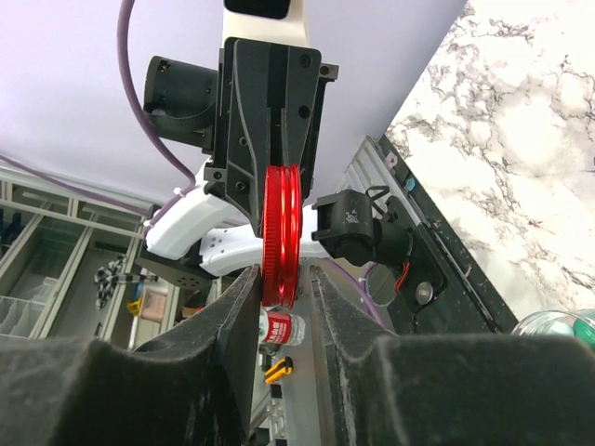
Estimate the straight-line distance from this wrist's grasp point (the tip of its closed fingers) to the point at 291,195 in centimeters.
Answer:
3.2

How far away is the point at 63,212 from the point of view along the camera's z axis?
2.404 m

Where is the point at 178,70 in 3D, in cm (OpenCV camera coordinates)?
(-9.5, -12.1, 28.1)

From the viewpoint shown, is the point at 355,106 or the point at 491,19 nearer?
the point at 491,19

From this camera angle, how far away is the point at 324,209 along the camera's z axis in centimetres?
48.7

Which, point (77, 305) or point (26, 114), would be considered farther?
point (77, 305)

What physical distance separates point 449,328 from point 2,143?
0.797 m

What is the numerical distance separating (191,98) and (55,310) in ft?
7.944

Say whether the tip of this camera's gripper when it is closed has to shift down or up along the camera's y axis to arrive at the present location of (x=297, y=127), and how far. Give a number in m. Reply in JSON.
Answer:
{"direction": "up", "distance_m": 0.077}

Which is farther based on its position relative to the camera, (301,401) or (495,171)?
(301,401)

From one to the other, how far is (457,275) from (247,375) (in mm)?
398

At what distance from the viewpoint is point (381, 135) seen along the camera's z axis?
0.751 m

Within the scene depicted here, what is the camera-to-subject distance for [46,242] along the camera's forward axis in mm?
2477

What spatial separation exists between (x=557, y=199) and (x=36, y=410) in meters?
0.428

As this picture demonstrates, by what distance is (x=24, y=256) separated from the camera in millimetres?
2318

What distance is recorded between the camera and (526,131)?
40.7 cm

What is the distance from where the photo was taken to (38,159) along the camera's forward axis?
0.678m

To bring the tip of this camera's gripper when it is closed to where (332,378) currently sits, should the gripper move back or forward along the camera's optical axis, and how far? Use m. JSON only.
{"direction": "back", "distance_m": 0.092}

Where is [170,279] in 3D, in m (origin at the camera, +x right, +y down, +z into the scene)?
(-0.200, 0.083, 0.560)

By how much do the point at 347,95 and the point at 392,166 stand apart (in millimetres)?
161

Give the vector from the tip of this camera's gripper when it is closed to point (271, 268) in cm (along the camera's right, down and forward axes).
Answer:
(-0.5, -0.3, -0.5)

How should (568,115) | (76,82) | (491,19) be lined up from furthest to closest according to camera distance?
1. (76,82)
2. (491,19)
3. (568,115)

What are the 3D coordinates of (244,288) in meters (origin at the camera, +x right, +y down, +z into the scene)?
(-0.018, 0.020, 0.118)

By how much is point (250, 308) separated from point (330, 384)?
0.063 metres

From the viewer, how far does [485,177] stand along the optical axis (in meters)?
0.445

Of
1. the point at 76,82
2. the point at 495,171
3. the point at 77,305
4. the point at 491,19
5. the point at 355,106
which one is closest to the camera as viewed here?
the point at 495,171

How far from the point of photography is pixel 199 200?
16.57 inches
